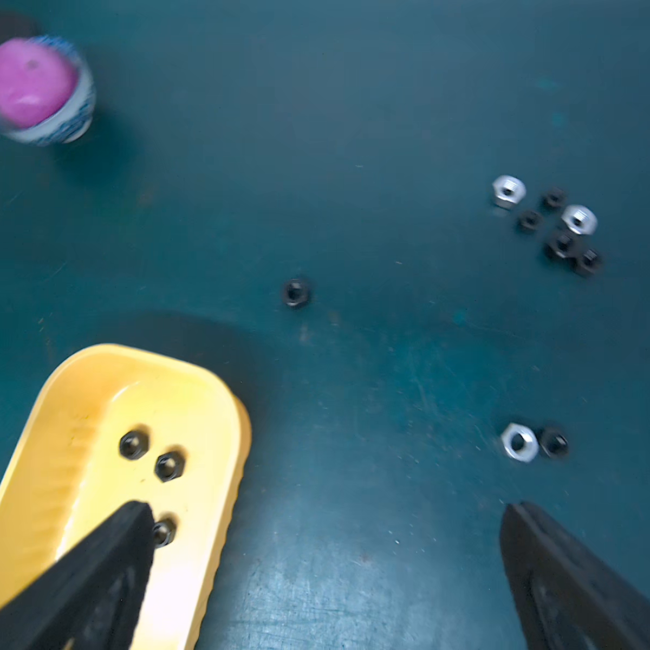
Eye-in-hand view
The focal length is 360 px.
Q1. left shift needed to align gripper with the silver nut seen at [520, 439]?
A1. no

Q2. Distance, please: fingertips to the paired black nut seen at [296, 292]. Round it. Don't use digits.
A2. twenty-seven centimetres

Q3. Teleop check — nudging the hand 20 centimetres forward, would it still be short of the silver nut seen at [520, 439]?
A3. no

